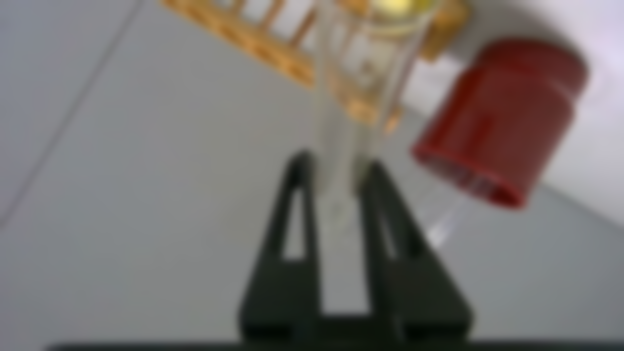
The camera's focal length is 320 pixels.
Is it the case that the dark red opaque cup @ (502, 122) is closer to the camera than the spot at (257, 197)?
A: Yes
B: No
A
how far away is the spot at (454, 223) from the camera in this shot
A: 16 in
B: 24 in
A
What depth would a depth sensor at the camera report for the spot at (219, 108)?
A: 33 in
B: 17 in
B
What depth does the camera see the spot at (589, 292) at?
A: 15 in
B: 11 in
A
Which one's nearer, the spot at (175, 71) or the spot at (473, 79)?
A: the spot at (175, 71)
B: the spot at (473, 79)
B
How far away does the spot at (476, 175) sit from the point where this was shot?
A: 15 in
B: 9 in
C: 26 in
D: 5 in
B
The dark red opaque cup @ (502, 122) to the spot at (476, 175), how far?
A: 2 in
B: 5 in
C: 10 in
A
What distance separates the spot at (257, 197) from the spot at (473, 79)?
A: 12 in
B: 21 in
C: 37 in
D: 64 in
A
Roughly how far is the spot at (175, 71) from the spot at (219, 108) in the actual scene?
3 in.
